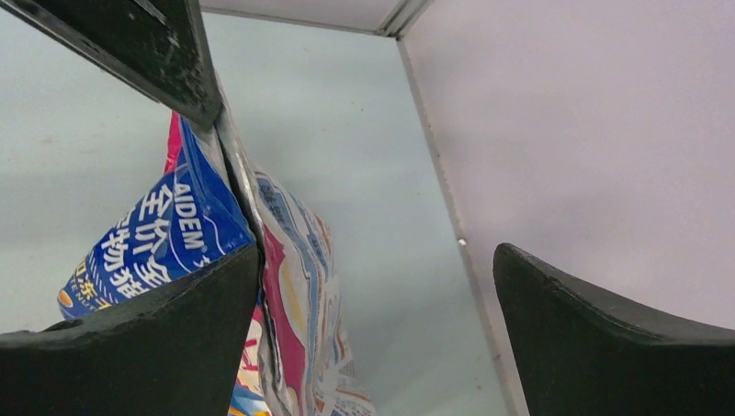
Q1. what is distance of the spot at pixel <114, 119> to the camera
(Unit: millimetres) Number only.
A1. 410

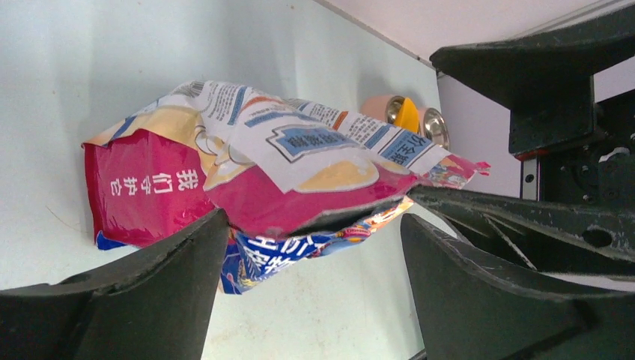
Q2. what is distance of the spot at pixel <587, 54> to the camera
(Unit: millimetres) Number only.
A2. 175

